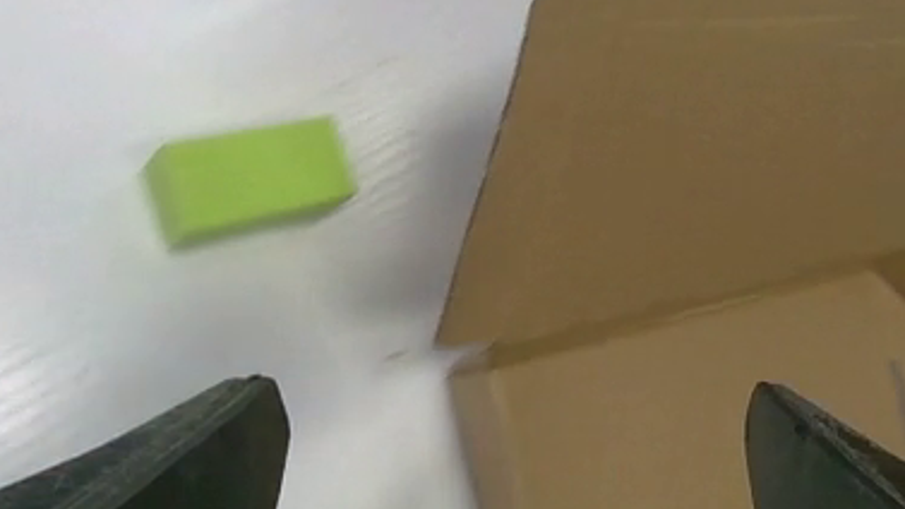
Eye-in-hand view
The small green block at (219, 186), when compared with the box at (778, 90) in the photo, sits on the left.
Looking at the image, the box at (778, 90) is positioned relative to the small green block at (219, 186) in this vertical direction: up.
